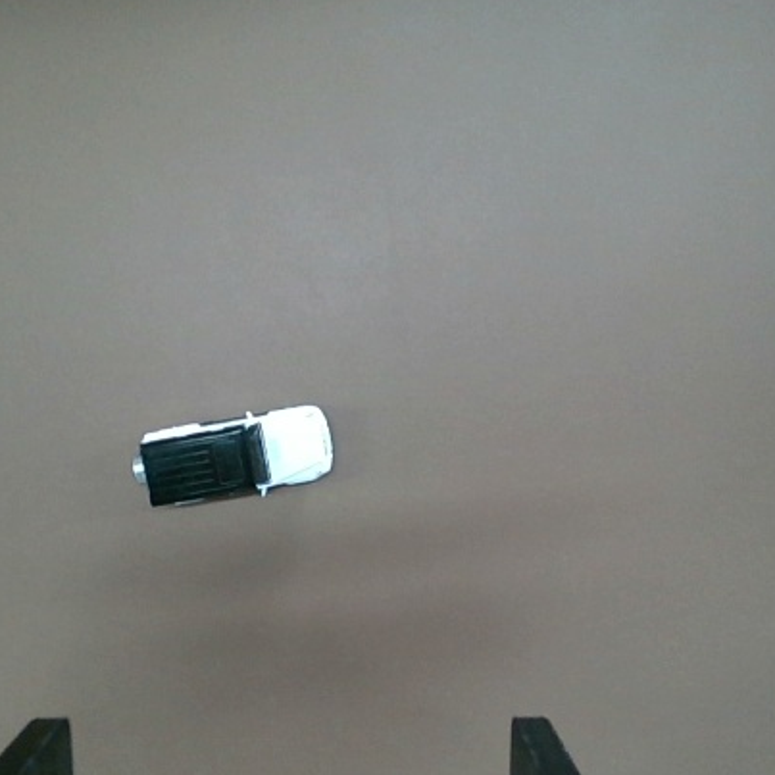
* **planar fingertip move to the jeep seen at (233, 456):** 60 millimetres to the left, 29 millimetres up
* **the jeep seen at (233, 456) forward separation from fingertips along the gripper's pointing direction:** 327 millimetres
